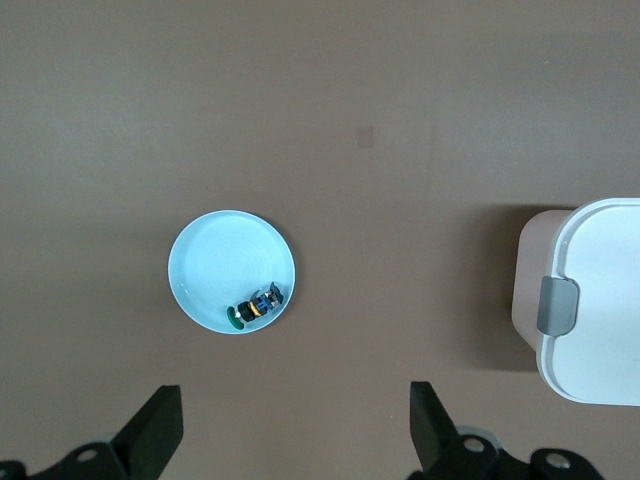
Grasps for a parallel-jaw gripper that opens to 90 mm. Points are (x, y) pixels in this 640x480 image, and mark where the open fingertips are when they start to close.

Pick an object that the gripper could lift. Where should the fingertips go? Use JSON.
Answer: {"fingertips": [[249, 289], [280, 321]]}

